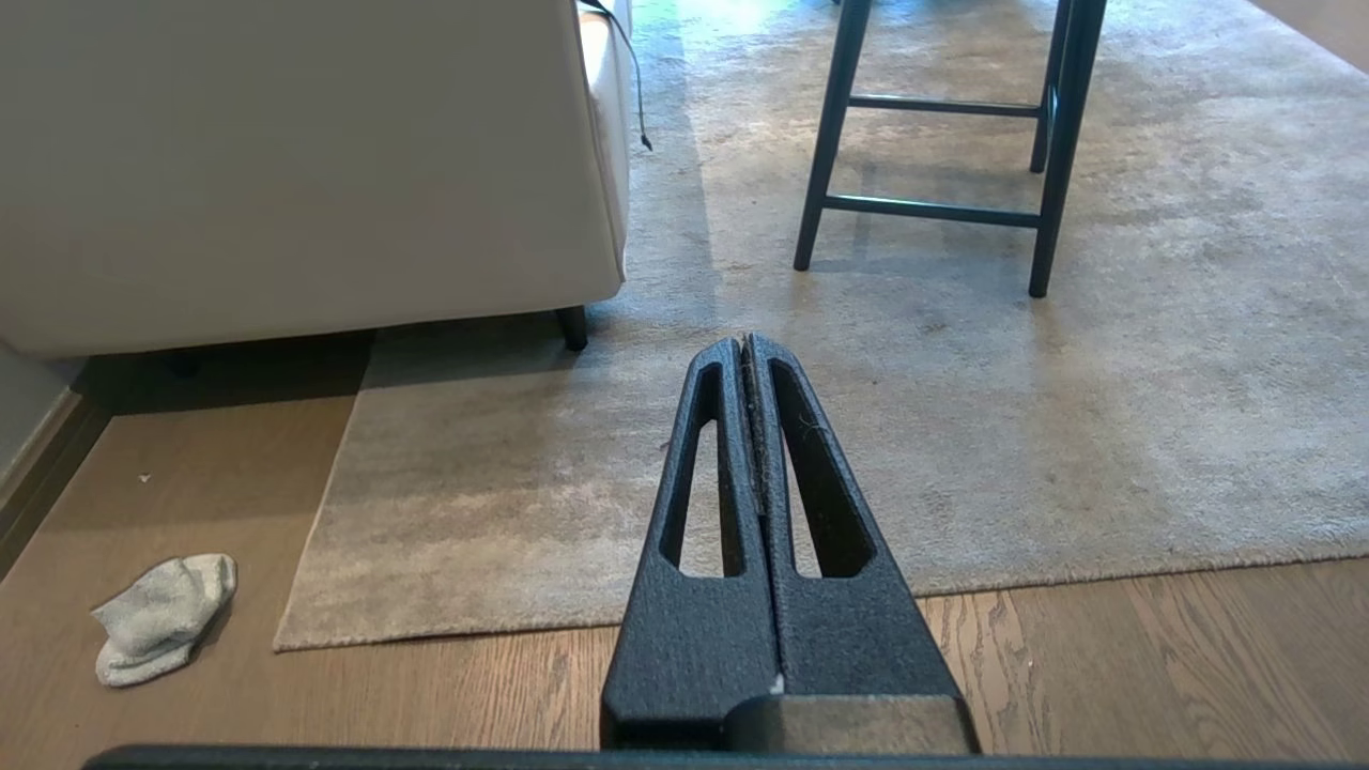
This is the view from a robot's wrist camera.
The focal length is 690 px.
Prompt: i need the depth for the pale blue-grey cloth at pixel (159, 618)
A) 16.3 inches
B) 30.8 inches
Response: B

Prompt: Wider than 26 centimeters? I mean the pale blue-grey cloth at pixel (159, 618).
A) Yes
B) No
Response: B

